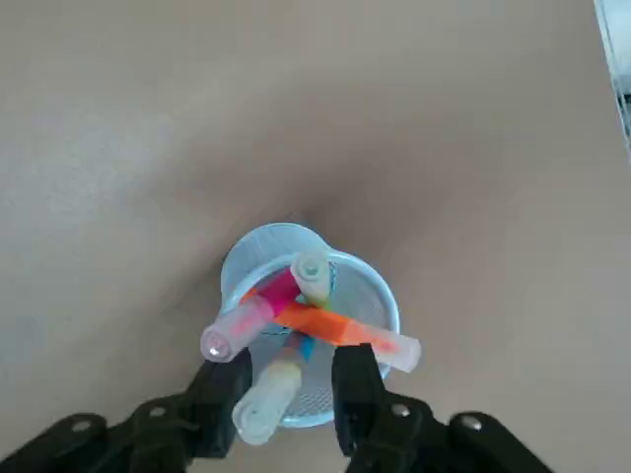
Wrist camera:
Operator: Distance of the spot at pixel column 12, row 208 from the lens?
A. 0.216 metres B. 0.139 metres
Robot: A
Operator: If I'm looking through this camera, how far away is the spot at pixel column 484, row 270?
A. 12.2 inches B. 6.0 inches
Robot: A
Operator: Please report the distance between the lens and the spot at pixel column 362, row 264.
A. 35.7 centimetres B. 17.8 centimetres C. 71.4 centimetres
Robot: B
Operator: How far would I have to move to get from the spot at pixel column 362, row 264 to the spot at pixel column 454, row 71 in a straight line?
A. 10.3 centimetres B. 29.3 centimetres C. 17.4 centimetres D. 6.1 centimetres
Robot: C
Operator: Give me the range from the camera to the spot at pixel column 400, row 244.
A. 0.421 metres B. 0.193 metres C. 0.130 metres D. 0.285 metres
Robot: D
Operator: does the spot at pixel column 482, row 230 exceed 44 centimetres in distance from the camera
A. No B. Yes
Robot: A
